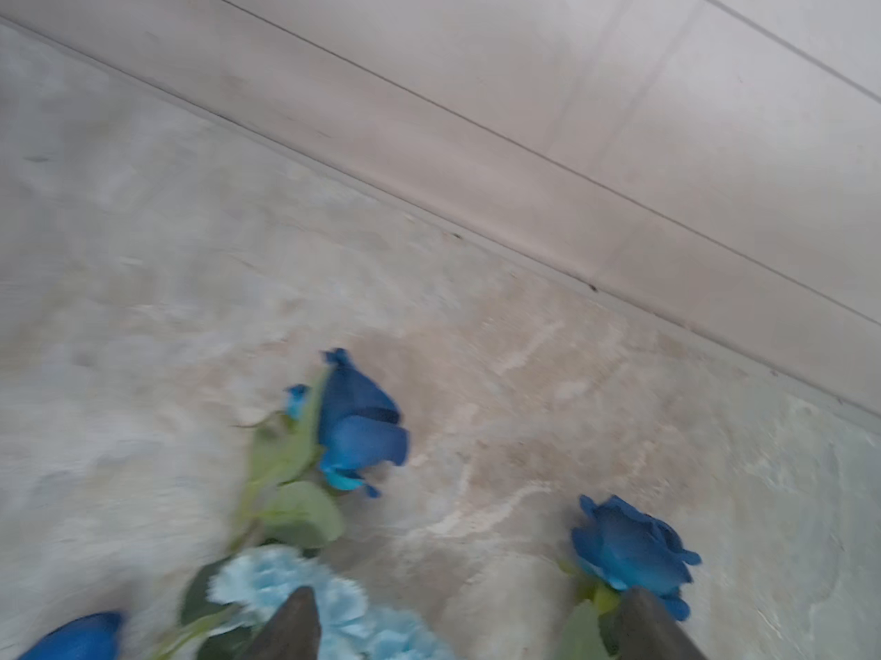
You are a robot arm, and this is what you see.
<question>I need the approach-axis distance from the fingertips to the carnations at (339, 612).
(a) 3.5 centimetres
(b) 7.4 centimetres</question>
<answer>b</answer>
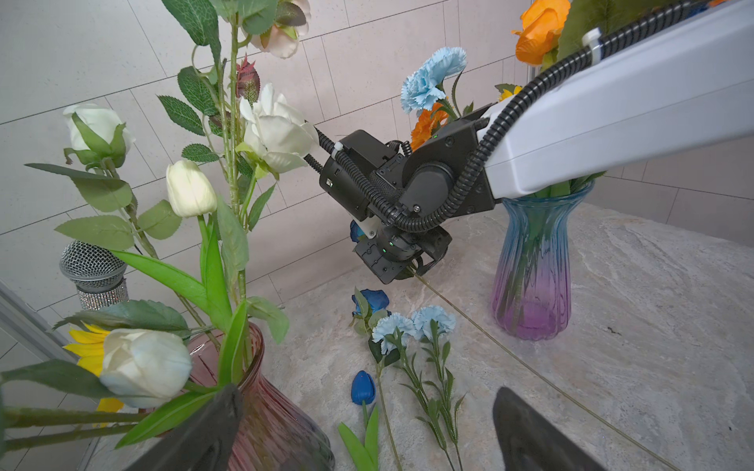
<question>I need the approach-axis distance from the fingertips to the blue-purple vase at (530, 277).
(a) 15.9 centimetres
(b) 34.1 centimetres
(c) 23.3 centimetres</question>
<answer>c</answer>
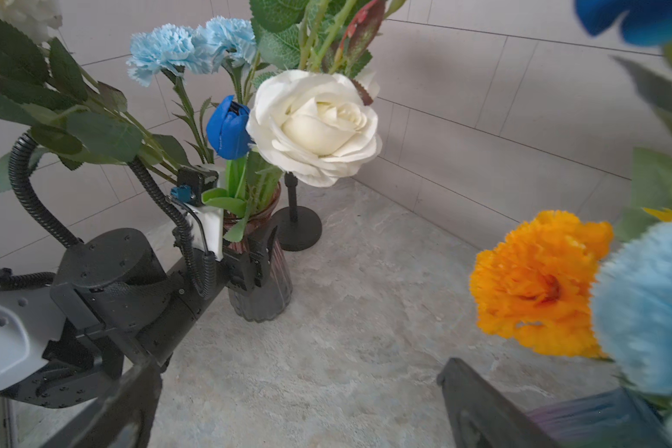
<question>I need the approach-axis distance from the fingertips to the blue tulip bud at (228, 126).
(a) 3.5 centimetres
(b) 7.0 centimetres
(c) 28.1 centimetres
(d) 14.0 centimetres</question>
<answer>d</answer>
